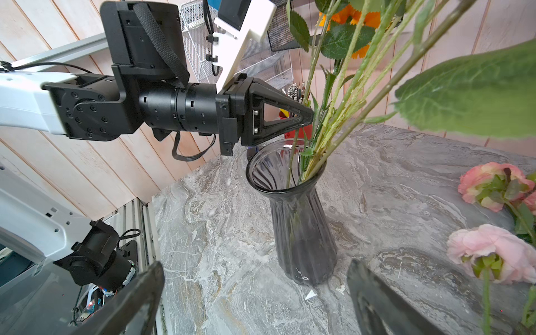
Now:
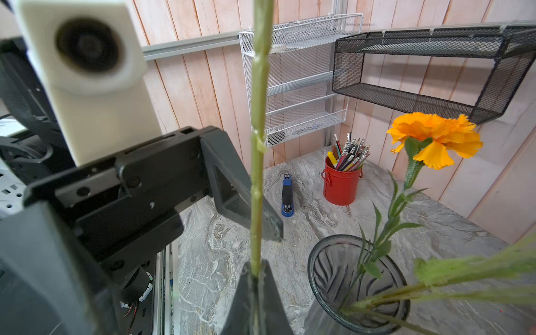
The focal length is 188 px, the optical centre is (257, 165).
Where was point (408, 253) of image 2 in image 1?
[362, 169]
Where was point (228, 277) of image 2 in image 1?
[208, 239]
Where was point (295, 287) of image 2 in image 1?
[269, 225]
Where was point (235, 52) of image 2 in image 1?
hidden
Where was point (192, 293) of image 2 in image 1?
[175, 263]
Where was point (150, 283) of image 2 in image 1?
[132, 267]
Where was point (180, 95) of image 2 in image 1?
hidden
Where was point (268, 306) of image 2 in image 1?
on the gripper
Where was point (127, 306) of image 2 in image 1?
[111, 292]
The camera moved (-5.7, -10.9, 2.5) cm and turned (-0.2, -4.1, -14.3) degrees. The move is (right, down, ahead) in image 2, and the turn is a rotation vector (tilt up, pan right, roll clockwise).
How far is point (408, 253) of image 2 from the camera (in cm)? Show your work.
Match in image 1: (362, 169)
Lens distortion: small, but non-square pixels can throw off triangulation
Depth by eye ~ 42.2 cm
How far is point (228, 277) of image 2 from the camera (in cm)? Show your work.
Match in image 1: (208, 239)
Lens distortion: small, but non-square pixels can throw off triangulation
Depth by eye ~ 43.5 cm
